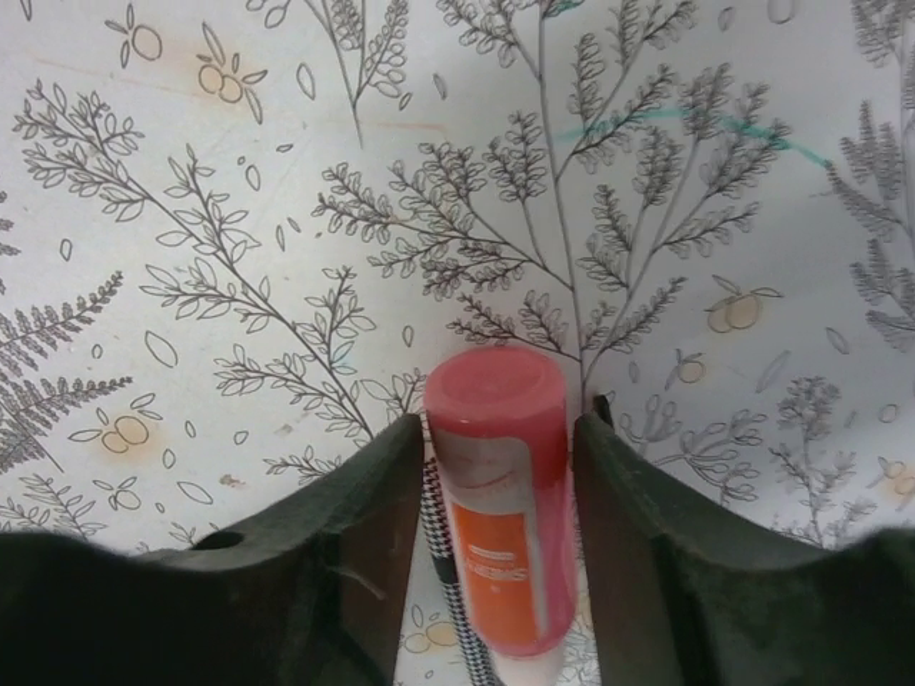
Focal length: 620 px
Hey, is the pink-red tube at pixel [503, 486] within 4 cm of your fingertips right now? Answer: Yes
